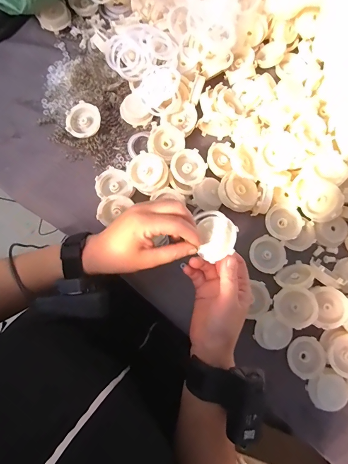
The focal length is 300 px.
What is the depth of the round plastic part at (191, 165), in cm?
44.9
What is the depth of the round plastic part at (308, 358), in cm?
42.3
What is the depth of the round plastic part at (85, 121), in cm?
47.4
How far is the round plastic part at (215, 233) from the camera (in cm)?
35.0
